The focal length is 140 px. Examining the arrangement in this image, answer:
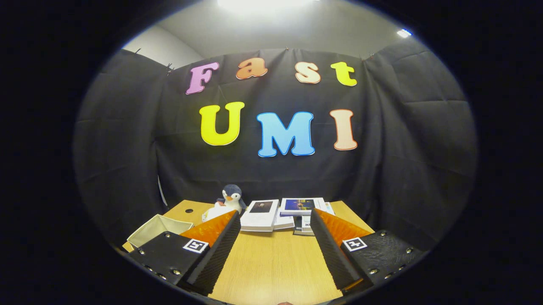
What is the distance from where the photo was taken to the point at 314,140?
0.864 metres

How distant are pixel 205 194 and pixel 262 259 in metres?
0.735

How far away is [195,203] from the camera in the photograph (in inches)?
32.78

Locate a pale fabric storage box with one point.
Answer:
(152, 228)

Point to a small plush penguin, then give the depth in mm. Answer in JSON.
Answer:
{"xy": [231, 197], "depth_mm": 674}

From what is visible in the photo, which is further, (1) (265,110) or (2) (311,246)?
(1) (265,110)

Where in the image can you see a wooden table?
[275, 262]

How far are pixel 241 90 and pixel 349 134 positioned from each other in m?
0.823

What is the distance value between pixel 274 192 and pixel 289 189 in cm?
10.5

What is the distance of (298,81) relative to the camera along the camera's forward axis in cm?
83.4

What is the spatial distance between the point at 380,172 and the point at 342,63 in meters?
1.015

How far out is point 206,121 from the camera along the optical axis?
864mm

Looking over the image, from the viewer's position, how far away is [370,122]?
0.786 m

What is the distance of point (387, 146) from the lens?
0.700 m

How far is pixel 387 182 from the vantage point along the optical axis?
688 millimetres

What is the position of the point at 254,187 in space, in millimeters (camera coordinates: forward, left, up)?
(912, 144, -225)

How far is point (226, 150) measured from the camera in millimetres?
888

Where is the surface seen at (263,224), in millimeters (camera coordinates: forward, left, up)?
(528, 53, -323)

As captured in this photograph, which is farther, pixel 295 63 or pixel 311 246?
pixel 295 63
